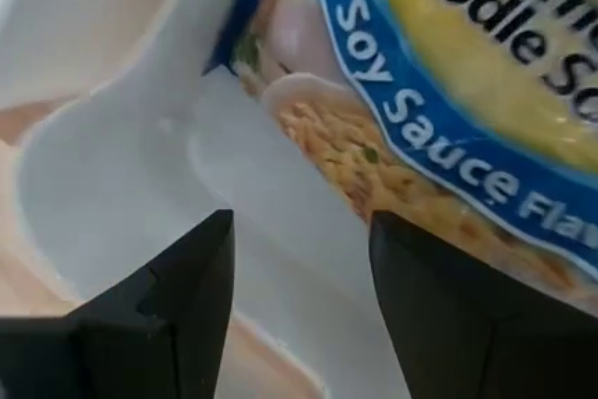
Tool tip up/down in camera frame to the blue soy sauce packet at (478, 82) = up
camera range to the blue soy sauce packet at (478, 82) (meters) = 0.09
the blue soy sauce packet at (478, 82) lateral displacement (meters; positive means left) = -0.03
